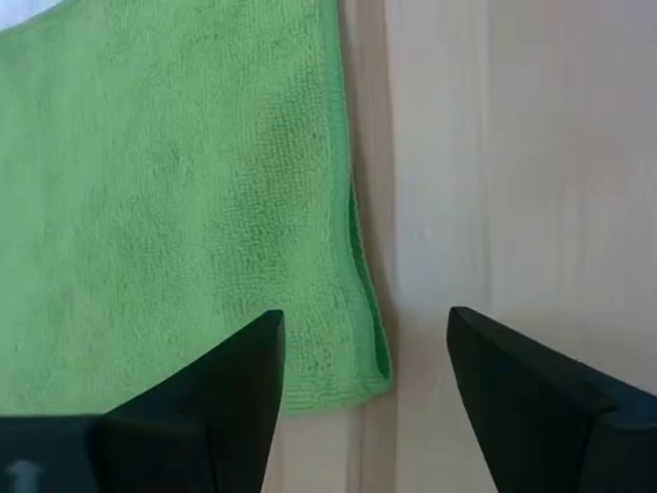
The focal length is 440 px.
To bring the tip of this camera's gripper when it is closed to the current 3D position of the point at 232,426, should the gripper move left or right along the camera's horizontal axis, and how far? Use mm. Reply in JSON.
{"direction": "left", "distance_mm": 23}

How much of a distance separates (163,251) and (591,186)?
0.466 feet

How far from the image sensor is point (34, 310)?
0.630 ft

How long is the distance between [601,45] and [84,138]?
0.195 meters

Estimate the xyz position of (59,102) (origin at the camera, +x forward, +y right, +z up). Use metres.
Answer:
(0.202, -0.124, 0.067)

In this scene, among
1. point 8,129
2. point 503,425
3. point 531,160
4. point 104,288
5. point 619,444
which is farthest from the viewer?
point 8,129

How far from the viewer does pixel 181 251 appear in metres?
0.162

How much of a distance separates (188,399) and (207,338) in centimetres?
9.5

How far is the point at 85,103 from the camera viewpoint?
19.4 centimetres

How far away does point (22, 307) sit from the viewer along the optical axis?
0.196 meters

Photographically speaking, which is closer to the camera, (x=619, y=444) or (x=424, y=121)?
(x=619, y=444)

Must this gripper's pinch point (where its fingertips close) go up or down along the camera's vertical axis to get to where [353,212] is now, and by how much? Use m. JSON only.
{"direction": "up", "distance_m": 0.031}

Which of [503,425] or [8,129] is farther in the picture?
[8,129]

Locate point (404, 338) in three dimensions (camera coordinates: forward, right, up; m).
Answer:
(0.135, 0.023, -0.028)

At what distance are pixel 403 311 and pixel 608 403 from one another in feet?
0.253

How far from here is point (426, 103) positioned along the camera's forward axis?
139 mm

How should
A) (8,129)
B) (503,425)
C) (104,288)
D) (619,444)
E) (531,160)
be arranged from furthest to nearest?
(8,129) > (104,288) > (531,160) > (503,425) > (619,444)

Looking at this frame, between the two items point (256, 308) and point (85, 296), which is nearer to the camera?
point (256, 308)

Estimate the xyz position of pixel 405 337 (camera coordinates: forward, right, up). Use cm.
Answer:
(13.5, 2.3, -2.8)

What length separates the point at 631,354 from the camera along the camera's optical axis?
11.2cm

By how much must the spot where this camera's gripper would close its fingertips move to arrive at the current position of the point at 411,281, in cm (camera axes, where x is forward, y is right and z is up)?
(2.6, 1.7, 1.0)

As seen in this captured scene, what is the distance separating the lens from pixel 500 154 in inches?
5.08

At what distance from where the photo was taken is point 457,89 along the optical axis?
13.6cm

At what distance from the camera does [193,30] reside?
0.568 ft

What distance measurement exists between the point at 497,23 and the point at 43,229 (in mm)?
199

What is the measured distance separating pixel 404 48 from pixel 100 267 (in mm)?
142

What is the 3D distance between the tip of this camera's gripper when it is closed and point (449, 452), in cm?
5.0
